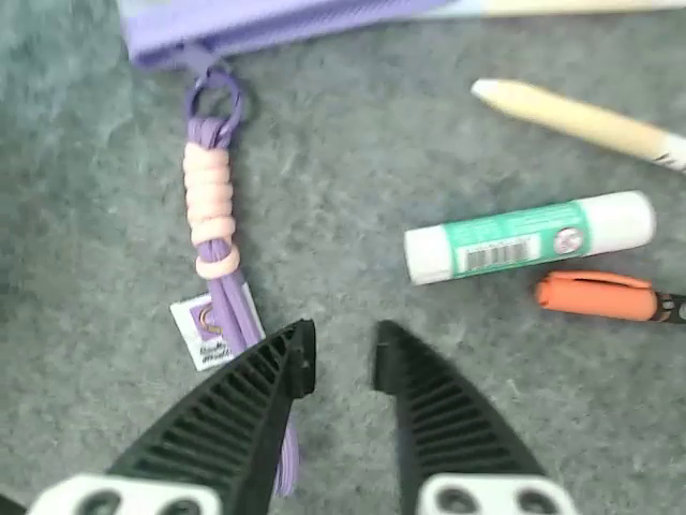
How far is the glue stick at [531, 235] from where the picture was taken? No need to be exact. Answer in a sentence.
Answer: From the viewpoint of this photo, the glue stick at [531, 235] is 17 cm away.
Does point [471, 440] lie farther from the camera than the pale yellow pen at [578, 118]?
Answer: nope
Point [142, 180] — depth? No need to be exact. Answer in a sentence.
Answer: The camera's distance to point [142, 180] comes out to 18 cm.
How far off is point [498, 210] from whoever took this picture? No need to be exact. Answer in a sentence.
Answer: Along the camera's viewing axis, point [498, 210] is 18 cm out.
